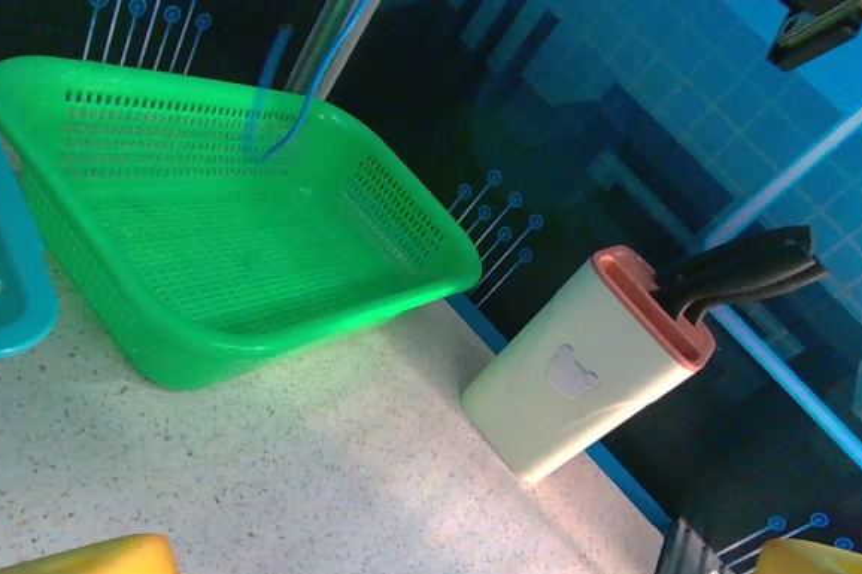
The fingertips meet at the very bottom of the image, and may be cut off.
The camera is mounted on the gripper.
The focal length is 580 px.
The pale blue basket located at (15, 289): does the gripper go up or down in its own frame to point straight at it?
Down.
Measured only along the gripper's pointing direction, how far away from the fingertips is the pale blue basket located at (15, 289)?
18.4 cm.
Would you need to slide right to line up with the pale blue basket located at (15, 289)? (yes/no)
No.
